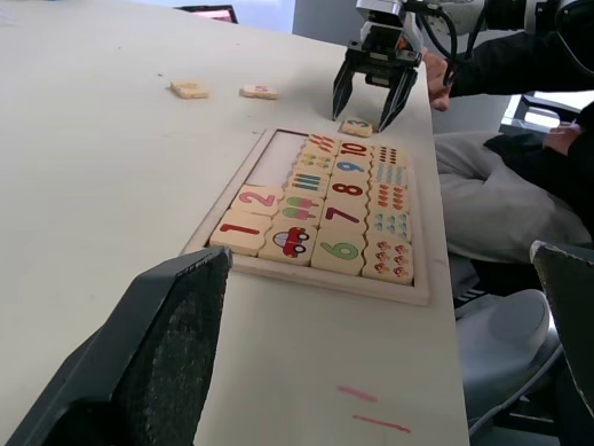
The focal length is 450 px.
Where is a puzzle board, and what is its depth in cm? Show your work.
Location: (319, 209)
Endpoints: (224, 191), (422, 229)
Size in the image = √((422 - 224)² + (229 - 191)²) = 202 px
Real size ≈ 13.0 cm
Distance from the camera = focal length × real size / size in the image = 450 × 13.0 / 202 = 29.0 cm
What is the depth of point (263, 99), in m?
0.47
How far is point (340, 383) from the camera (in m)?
0.18
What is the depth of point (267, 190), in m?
0.29
